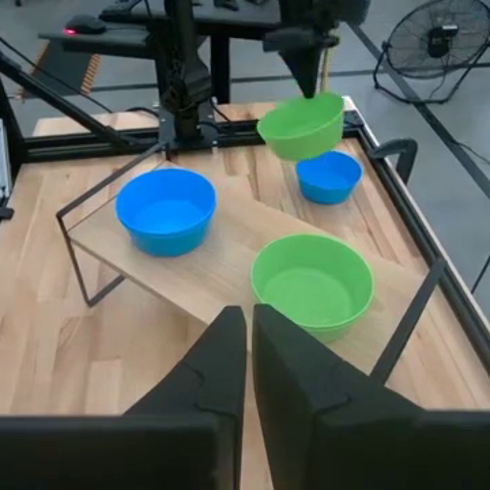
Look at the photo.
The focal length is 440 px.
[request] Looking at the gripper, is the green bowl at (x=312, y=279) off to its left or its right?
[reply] Easy: right.
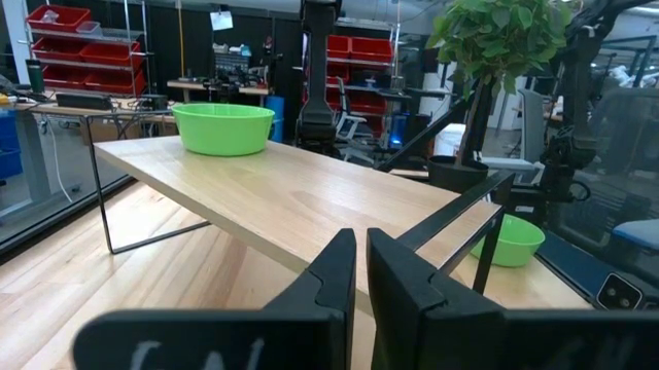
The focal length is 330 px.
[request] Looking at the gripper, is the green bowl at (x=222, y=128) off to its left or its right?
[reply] Easy: left.
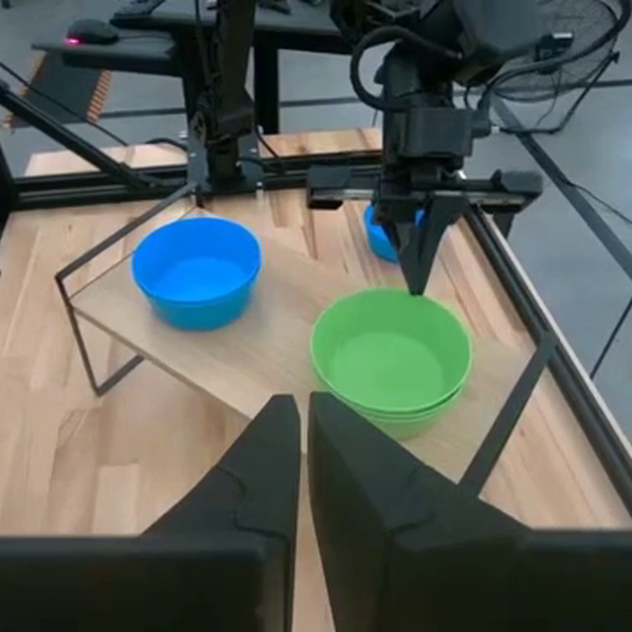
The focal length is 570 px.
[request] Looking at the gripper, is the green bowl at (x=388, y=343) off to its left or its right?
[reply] Easy: right.
